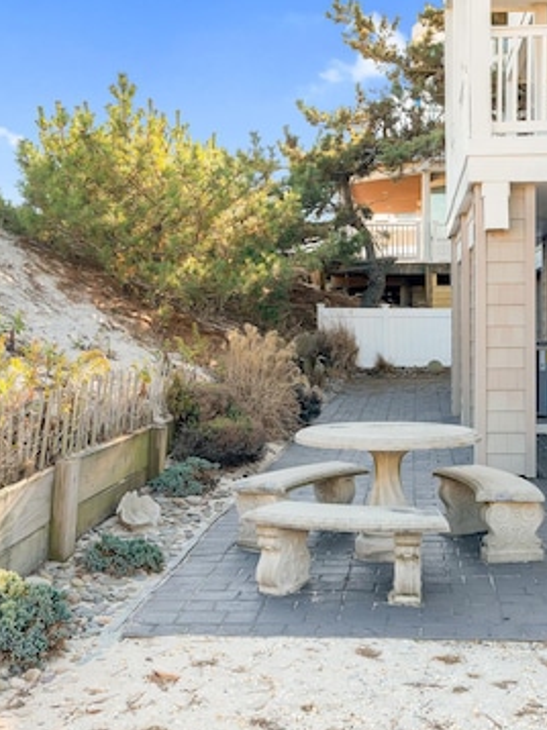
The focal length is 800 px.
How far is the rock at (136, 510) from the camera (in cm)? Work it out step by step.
Edges: (116, 510), (161, 510)
True span ≈ 31.5 cm
Span in the image = 161 - 116 = 45 px
Distance = focal length * true span / span in the image = 800 * 31.5 / 45 = 560.0 cm
